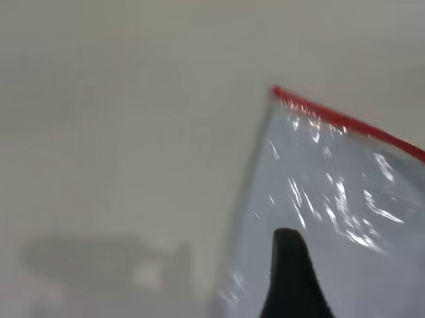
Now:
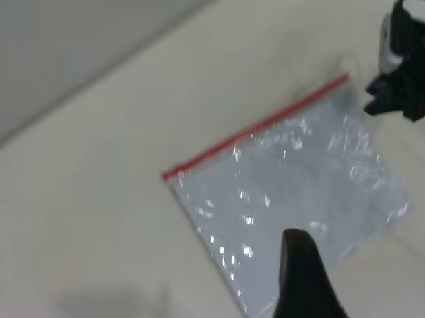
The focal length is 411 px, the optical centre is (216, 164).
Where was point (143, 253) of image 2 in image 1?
[198, 156]
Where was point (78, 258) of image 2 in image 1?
[116, 126]
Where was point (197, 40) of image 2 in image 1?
out of view
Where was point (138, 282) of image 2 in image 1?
[179, 189]
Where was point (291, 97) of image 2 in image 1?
out of view
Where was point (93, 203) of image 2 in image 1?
[161, 68]
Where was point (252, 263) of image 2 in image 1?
[331, 231]
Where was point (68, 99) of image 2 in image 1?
out of view
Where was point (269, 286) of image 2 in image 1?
[343, 269]
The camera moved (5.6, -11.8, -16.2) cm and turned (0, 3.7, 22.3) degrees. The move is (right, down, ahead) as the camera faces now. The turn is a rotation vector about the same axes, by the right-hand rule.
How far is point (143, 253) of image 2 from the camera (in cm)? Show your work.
Match in image 1: (198, 156)
Lens distortion: small
With the camera's turn undone = (198, 156) rotated by (0, -3.7, -22.3) degrees = (170, 169)
Parallax in y = 169 - 253 = -84 px
Pixels from centre = 169 - 164 = 5 px
Depth = (focal length * move down - pixels from centre * move ahead) / parallax = (411 * (-11.8) - 5 * (-16.2)) / (-84) = (-4849.8 - (-81)) / (-84) = -4768.8 / (-84) = 56.8 cm
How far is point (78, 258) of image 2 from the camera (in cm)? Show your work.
Match in image 1: (116, 126)
Lens distortion: small
With the camera's turn undone = (116, 126) rotated by (0, -3.7, -22.3) degrees = (81, 172)
Parallax in y = 172 - 258 = -86 px
Pixels from centre = 172 - 164 = 8 px
Depth = (focal length * move down - pixels from centre * move ahead) / parallax = (411 * (-11.8) - 8 * (-16.2)) / (-86) = (-4849.8 - (-129.6)) / (-86) = -4720.2 / (-86) = 54.9 cm
